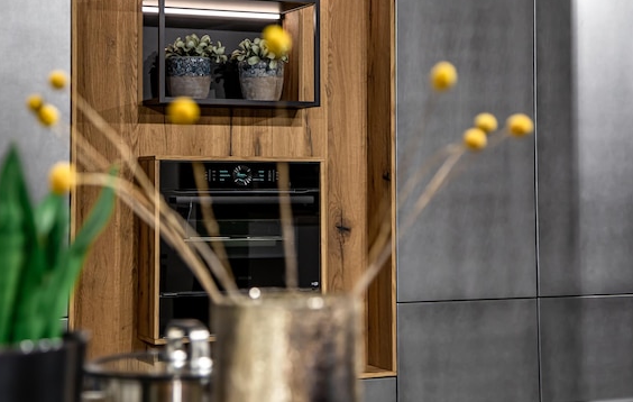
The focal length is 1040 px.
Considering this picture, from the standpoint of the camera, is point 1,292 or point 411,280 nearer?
point 1,292

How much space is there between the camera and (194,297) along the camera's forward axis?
138 inches

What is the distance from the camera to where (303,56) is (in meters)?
3.75

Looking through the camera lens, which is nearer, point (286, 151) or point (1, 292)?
point (1, 292)

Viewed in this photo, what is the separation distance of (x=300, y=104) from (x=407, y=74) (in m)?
0.42

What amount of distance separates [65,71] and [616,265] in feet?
7.28

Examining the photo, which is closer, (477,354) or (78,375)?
(78,375)

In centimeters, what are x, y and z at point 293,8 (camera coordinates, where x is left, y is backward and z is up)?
(8, -368, 68)

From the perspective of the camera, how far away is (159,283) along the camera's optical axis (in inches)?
135

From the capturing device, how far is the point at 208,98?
141 inches

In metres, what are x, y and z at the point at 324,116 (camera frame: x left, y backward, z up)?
(-0.03, -3.87, 0.32)

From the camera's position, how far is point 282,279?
364cm

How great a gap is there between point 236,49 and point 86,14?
0.54 metres

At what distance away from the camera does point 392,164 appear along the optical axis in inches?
145

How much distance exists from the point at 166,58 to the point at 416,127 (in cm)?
91

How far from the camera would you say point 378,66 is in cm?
382

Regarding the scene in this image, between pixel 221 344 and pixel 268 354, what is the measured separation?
5cm

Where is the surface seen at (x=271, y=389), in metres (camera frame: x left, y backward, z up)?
(0.04, -0.92, -0.17)

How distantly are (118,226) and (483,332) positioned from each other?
1.38 meters

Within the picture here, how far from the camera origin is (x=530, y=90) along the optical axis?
3.90m

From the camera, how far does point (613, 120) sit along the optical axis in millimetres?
4050
